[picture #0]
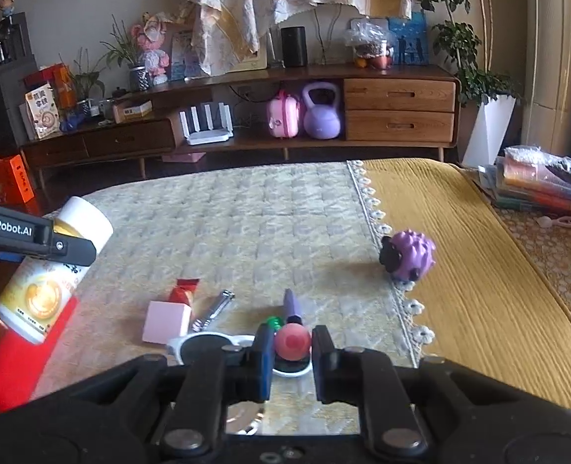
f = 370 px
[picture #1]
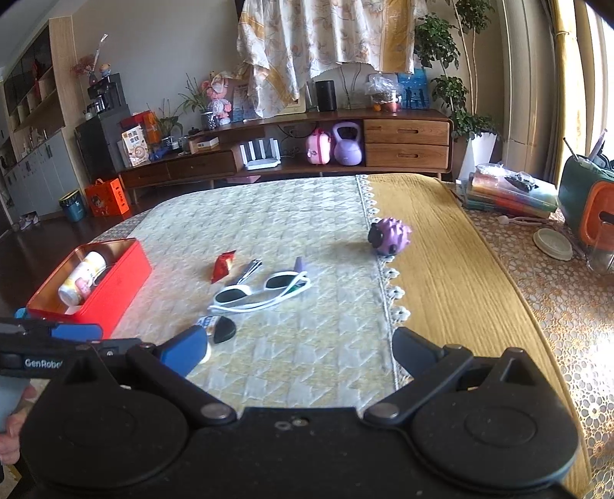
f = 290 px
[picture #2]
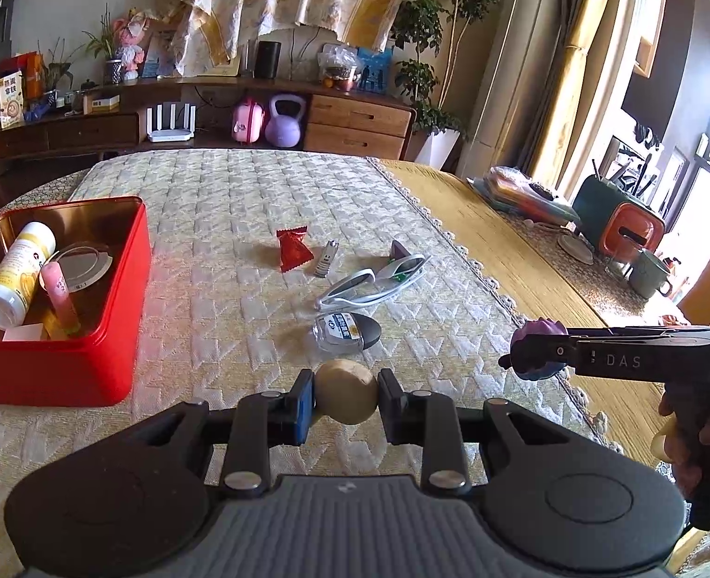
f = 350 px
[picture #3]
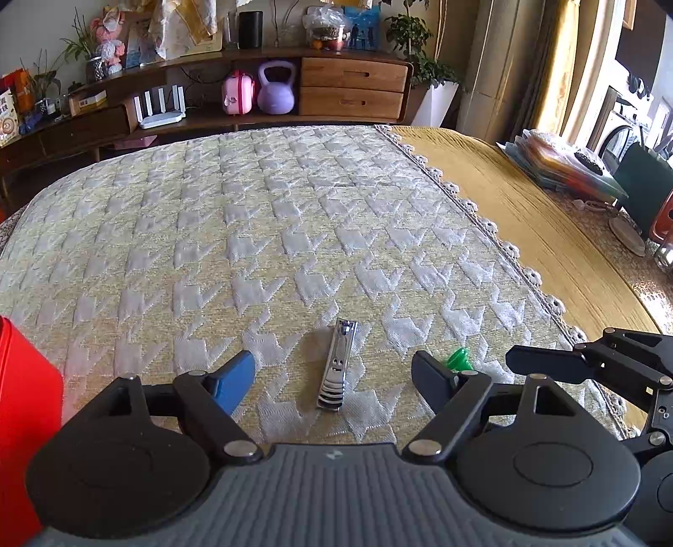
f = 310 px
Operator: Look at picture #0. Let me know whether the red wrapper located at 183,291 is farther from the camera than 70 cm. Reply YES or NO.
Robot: NO
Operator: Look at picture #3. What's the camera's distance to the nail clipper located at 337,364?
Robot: Around 16.9 cm.
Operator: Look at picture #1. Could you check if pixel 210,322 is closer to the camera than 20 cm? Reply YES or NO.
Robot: NO
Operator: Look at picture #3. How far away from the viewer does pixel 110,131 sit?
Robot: Depth: 112.3 cm.
